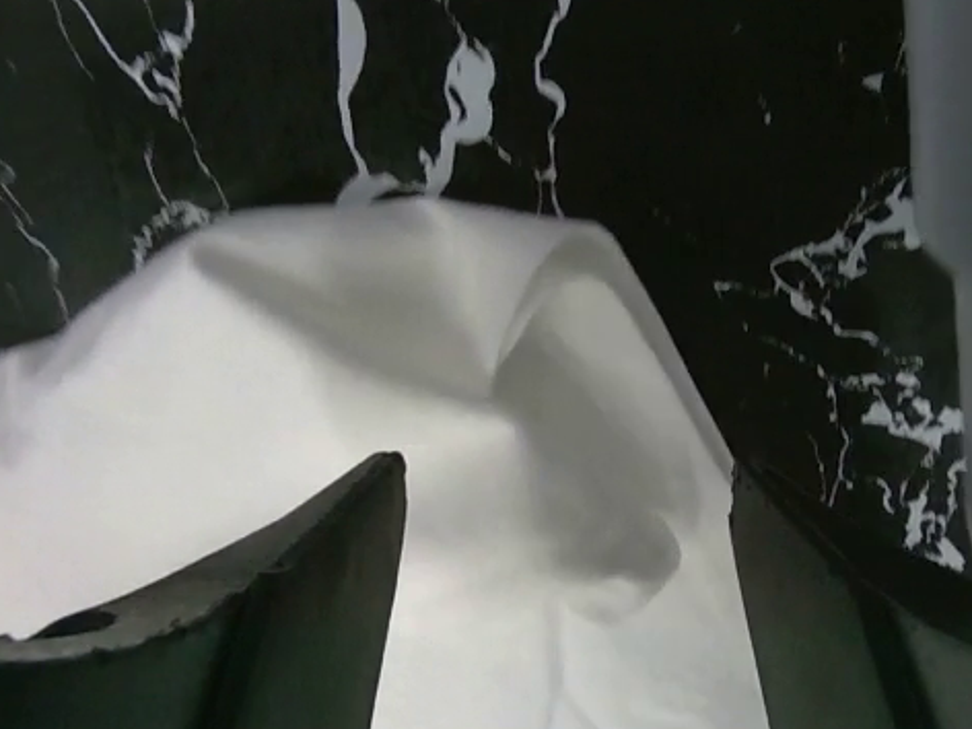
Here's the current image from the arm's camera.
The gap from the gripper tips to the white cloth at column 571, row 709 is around 11.1 centimeters.
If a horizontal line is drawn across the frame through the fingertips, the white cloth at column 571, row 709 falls below it.
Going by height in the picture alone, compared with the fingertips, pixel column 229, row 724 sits lower.
